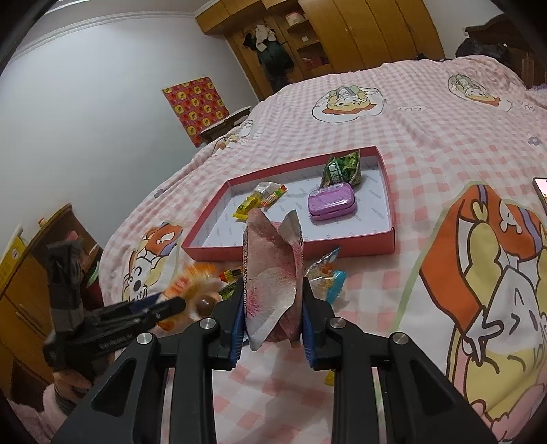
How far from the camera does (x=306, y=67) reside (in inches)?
97.04

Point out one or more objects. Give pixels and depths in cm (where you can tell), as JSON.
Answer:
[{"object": "pink spouted pouch", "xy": [271, 273], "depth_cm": 9.2}, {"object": "green packet", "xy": [343, 168], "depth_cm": 26.0}, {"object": "low wooden cabinet", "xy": [34, 259]}, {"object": "purple tin", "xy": [332, 202], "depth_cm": 23.7}, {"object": "shallow red box", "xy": [347, 244], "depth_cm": 18.0}]

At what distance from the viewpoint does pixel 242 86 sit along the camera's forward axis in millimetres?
2819

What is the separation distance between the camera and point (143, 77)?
4.512 ft

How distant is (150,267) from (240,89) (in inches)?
132.43

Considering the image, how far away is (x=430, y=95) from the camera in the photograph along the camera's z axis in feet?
1.439

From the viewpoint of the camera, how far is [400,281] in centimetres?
15.4

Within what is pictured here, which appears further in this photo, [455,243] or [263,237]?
[455,243]

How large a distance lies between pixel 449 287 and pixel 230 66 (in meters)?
3.698

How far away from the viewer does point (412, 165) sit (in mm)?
238

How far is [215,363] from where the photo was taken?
0.211 ft

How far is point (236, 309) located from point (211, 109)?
2761 mm

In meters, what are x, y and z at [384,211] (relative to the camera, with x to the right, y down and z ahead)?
(0.124, -0.020, 0.212)

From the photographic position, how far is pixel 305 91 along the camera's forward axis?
0.789 metres

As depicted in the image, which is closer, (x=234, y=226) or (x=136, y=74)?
(x=234, y=226)

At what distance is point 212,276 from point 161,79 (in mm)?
2414

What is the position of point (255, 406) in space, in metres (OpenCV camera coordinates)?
(-0.015, 0.142, 0.124)

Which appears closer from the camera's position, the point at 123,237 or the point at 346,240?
the point at 346,240
